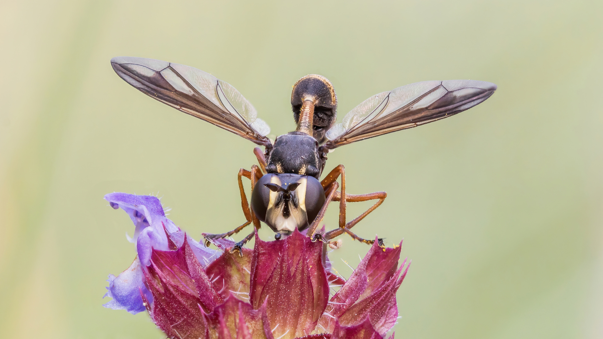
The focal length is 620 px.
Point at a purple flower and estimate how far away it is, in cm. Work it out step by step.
Location: (249, 285)
Edge pixels: (111, 275), (396, 306)
Span in pixels = √((396 − 111)² + (306 − 275)²) = 287 px
Actual span ≈ 1.2 cm
Depth = focal length × actual span ÷ span in pixels = 620 × 1.2 ÷ 287 = 2.6 cm
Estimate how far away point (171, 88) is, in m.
0.037
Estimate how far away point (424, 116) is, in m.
0.037
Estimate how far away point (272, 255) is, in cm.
2.6
